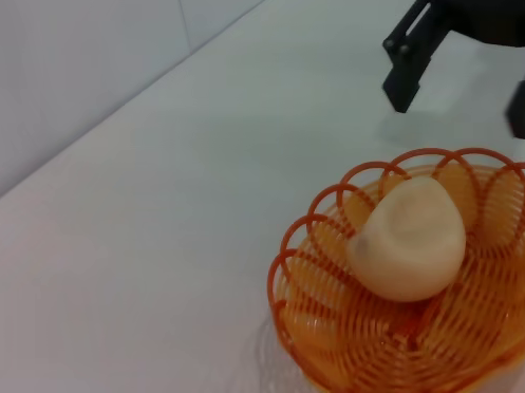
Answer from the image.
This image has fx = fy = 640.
If the camera turned toward the pastry and badly overshot, from which edge of the view would the pastry leave, left or right? Answer: left
If you kept only the pixel columns with index below width / 2, would the pastry still be visible? Answer: no
